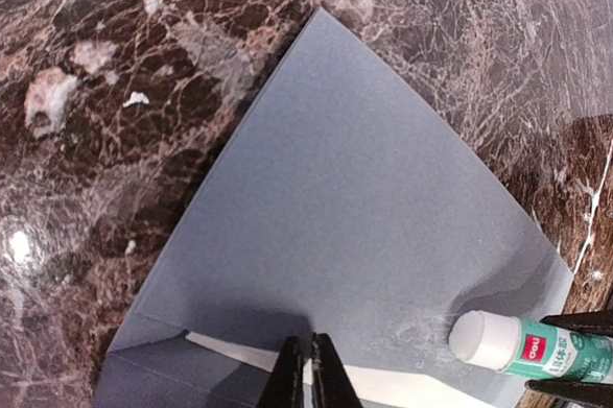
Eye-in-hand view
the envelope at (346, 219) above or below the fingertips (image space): above
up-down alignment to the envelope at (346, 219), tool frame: up by 3.0 cm
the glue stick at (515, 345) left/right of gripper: right
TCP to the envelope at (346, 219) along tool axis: 2.3 cm
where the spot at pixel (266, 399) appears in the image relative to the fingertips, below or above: below
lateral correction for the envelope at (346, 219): right
